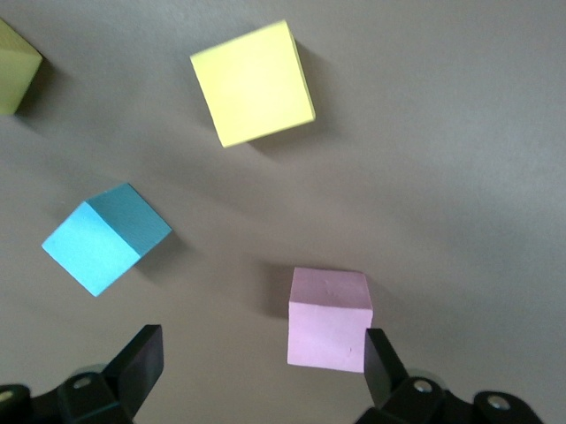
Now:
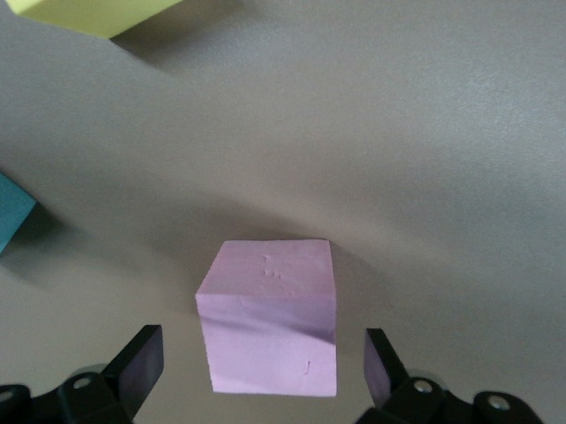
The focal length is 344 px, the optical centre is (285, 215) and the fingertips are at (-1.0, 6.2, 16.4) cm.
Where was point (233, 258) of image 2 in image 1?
[304, 280]
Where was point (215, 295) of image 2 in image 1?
[300, 303]
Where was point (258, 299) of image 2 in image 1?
[325, 308]
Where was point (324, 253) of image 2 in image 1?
[362, 281]
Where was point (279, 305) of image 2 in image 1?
[337, 312]
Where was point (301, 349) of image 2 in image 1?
[347, 340]
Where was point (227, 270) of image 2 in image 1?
[303, 288]
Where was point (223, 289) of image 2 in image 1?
[305, 300]
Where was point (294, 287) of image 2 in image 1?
[347, 303]
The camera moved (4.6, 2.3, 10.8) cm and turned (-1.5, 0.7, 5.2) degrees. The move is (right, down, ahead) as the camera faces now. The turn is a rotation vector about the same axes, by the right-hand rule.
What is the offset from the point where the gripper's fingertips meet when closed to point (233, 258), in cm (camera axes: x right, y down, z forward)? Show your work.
In image 1: (304, 280)
Lens distortion: small
With the camera's turn undone = (304, 280) rotated by (1.5, -0.7, -5.2) degrees = (305, 269)
Shift in x = 305 - 233 = 72 px
Pixels from centre = 305 - 285 = 20 px
Depth = (focal length × move right - pixels from centre × move ahead) / shift = (344 × 4.6 - 20 × 10.8) / 72 = (1582.4 - 216) / 72 = 1366.4 / 72 = 19.0 cm
Right of the camera = (x - centre x) × depth / focal length = (233 - 285) × 19.0 / 344 = -2.9 cm
Down from the camera = (y - centre y) × depth / focal length = (258 - 215) × 19.0 / 344 = 2.4 cm
Offset = (right, down, depth) - fingertips = (-2.9, 2.4, 19.0) - (-1.0, 6.2, 16.4) = (-1.9, -3.8, 2.6) cm
If I closed now, would that point be between the fingertips? no
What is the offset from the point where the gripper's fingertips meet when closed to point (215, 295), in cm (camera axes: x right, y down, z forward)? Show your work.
In image 1: (300, 303)
Lens distortion: small
With the camera's turn undone = (300, 303) rotated by (1.5, -0.7, -5.2) degrees = (303, 292)
Shift in x = 303 - 215 = 88 px
Pixels from centre = 303 - 285 = 18 px
Depth = (focal length × move right - pixels from centre × move ahead) / shift = (344 × 4.6 - 18 × 10.8) / 88 = (1582.4 - 194.4) / 88 = 1388 / 88 = 15.8 cm
Right of the camera = (x - centre x) × depth / focal length = (215 - 285) × 15.8 / 344 = -3.2 cm
Down from the camera = (y - centre y) × depth / focal length = (295 - 215) × 15.8 / 344 = 3.7 cm
Offset = (right, down, depth) - fingertips = (-3.2, 3.7, 15.8) - (-1.0, 6.2, 16.4) = (-2.2, -2.5, -0.6) cm
If I closed now, would that point be between the fingertips? no
